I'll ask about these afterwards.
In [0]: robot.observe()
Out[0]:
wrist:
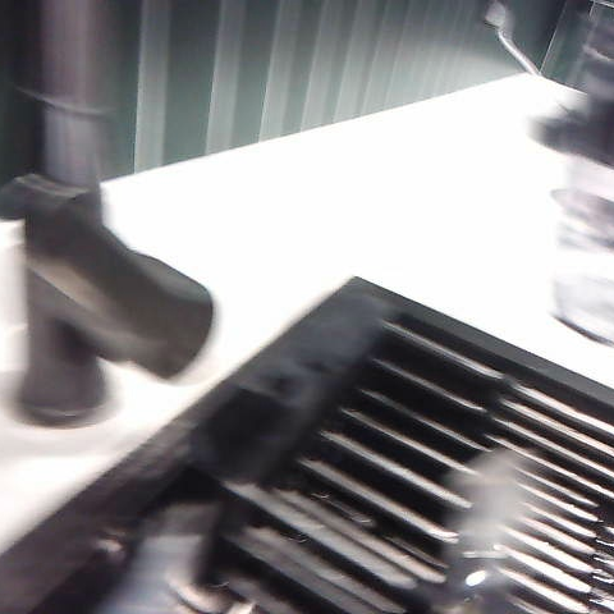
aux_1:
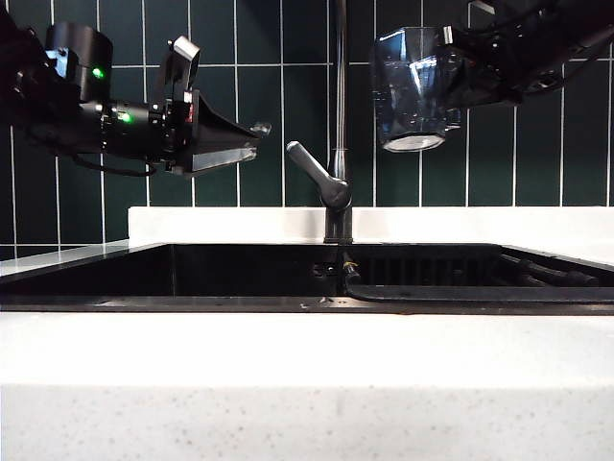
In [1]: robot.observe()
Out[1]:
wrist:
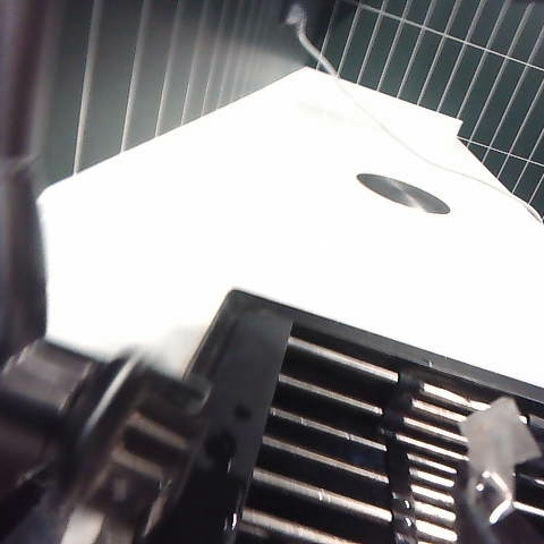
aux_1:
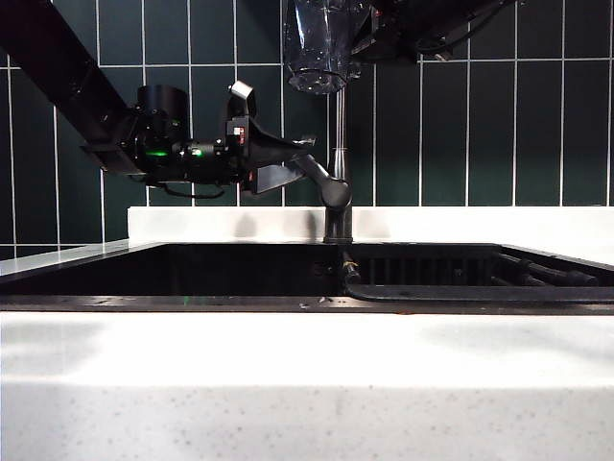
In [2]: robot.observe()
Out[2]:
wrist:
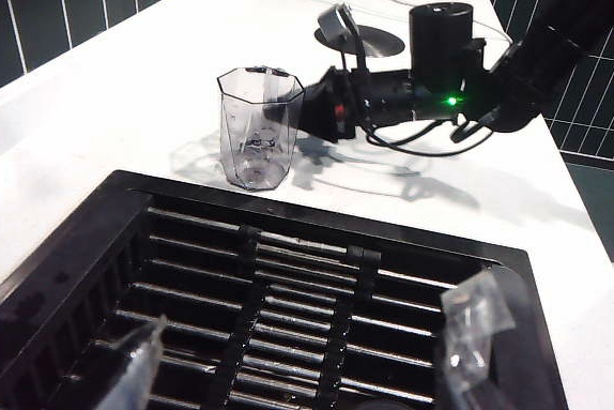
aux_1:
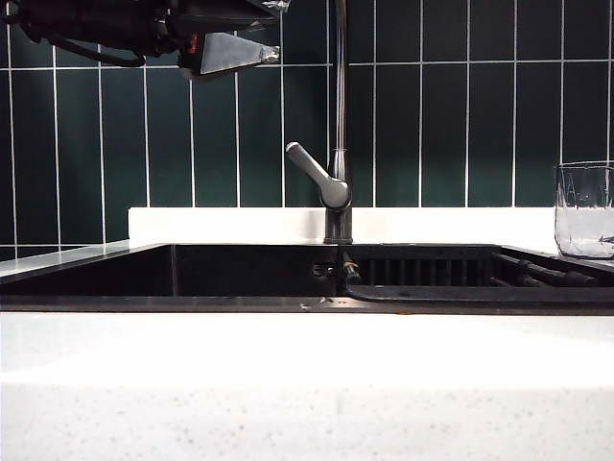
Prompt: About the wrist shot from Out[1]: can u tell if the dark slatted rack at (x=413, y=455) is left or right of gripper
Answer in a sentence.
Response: Relative to the gripper, the dark slatted rack at (x=413, y=455) is on the right.

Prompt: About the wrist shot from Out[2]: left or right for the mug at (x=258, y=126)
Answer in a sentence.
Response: Horizontally, the mug at (x=258, y=126) is offset from the gripper to the left.

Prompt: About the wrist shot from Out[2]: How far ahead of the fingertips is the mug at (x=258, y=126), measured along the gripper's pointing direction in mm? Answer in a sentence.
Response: Looking down the gripper's axis, the fingertips are behind the mug at (x=258, y=126) by 330 mm.

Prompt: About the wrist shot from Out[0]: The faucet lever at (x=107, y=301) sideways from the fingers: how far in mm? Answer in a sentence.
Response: Seen from the wrist camera, the faucet lever at (x=107, y=301) is offset from the fingertips by 88 mm left.

